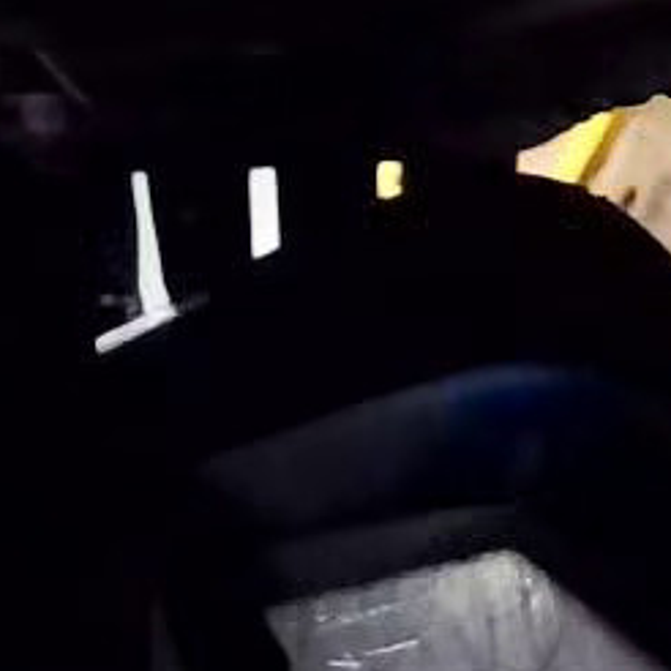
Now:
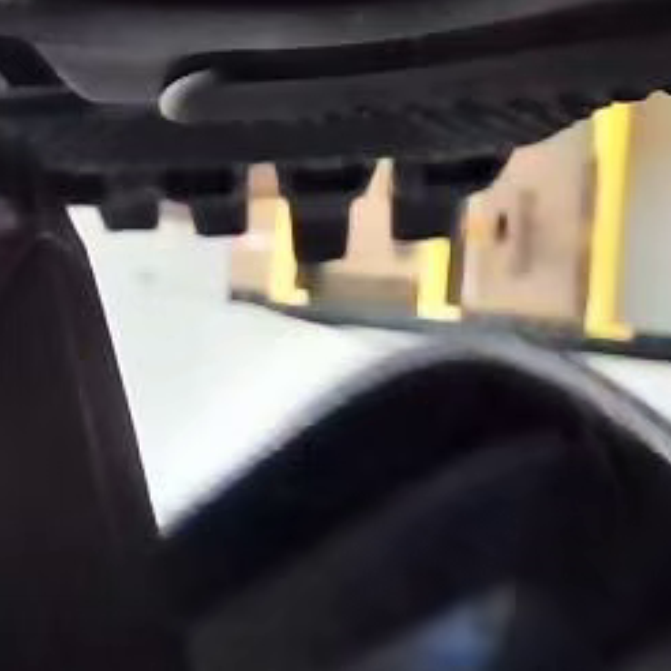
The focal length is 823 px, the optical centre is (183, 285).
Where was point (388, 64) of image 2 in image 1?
on the gripper
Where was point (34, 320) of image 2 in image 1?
moved
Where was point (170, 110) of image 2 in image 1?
on the gripper
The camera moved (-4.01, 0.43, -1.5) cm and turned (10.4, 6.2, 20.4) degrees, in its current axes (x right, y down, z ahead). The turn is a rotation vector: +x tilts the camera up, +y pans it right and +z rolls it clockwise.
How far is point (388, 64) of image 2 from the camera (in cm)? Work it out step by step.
Same point in image 1: it moves with the camera, so can't triangulate
Depth by eye ≈ 6.9 cm
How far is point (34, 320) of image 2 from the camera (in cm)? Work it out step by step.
Same point in image 1: it moved, so can't triangulate
Depth by eye ≈ 7.8 cm
